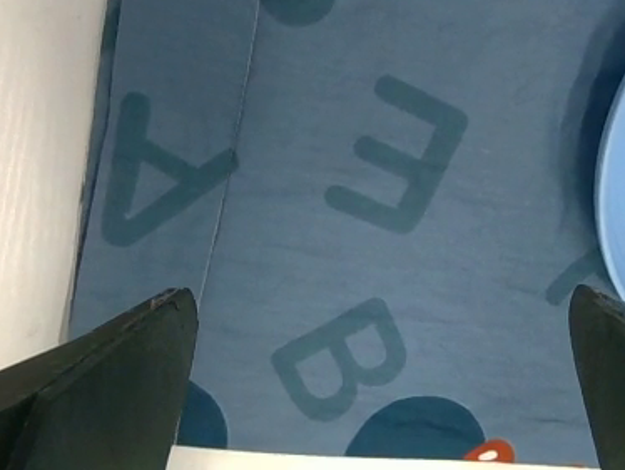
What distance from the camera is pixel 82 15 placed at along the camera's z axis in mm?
236

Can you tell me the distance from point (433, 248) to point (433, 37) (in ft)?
0.290

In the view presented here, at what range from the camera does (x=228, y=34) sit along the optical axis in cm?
24.1

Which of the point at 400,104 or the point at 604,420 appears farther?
the point at 400,104

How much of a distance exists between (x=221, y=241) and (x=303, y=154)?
0.158 ft

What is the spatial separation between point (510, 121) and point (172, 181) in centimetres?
13.8

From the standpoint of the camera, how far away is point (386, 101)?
256 millimetres

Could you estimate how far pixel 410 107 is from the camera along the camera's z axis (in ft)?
0.845

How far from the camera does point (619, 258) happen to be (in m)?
0.275

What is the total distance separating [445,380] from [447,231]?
0.244 feet

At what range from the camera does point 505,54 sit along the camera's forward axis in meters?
0.254

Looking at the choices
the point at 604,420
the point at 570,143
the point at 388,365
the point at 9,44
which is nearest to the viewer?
the point at 604,420

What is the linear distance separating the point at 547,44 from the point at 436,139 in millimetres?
59

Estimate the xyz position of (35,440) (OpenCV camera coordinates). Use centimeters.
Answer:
(-3.5, 2.6, 8.6)

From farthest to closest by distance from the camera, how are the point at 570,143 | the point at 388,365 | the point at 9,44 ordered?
the point at 388,365 > the point at 570,143 > the point at 9,44

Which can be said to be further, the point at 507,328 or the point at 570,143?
the point at 507,328

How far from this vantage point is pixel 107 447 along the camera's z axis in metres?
0.108

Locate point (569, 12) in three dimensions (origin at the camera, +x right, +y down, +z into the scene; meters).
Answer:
(0.103, -0.089, 0.250)

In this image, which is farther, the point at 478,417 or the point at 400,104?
the point at 478,417

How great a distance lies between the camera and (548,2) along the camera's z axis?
0.815ft

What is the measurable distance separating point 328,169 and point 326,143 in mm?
11

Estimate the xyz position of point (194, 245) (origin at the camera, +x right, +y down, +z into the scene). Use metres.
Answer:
(-0.046, 0.004, 0.267)

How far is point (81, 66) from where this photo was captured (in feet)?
0.793
